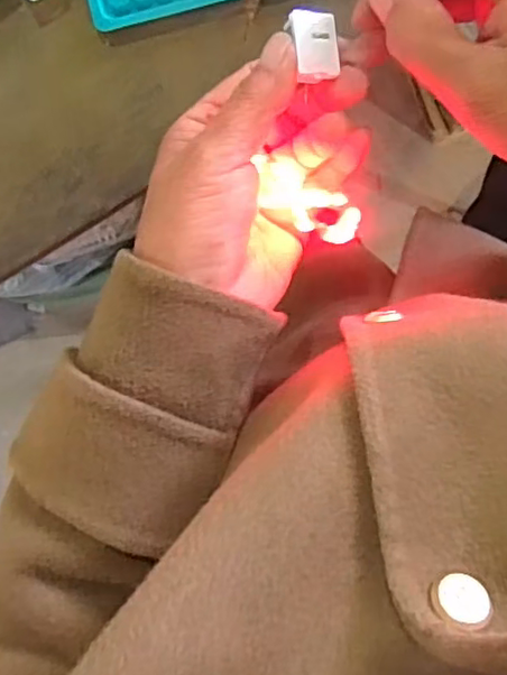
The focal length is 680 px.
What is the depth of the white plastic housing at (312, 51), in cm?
27.8
